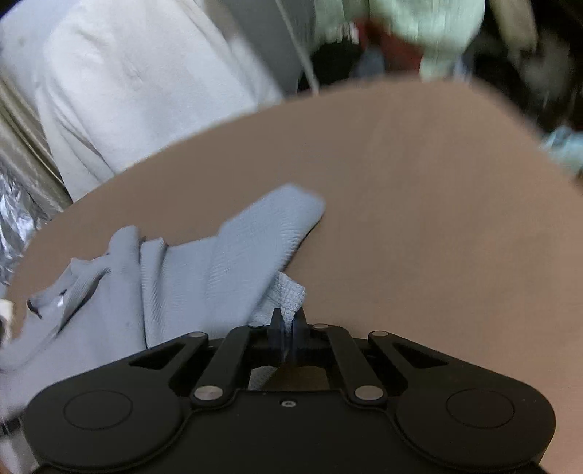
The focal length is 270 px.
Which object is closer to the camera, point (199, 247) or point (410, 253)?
point (410, 253)

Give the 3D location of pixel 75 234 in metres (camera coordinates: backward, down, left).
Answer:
(-0.417, -0.040, 0.433)

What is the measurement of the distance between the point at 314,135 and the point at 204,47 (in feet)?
1.663

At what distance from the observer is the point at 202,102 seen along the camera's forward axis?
0.604 m

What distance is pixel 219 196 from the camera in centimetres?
28.2

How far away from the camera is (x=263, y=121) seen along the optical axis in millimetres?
373

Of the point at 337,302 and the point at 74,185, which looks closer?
the point at 337,302

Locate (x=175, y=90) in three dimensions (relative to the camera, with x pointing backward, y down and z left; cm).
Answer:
(-57.1, -43.4, 30.6)

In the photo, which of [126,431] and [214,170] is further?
[214,170]

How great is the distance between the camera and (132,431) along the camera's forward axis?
39 mm

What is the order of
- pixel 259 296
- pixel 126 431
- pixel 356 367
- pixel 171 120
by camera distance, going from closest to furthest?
pixel 126 431 → pixel 356 367 → pixel 259 296 → pixel 171 120

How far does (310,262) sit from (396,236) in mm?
63

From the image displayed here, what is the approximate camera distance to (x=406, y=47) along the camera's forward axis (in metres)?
0.549

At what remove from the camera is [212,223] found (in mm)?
258

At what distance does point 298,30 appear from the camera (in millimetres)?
588

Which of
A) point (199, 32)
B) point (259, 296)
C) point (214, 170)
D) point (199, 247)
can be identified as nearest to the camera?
point (259, 296)

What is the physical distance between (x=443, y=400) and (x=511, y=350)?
11.2cm

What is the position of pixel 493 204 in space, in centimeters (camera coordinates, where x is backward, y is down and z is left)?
(-16.6, -4.0, -15.9)

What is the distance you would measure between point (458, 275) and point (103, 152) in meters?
0.854

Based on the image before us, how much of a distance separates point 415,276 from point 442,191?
83 millimetres

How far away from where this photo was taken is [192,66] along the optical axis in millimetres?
540

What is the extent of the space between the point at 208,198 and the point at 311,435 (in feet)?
0.918

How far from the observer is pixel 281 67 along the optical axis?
2.290ft
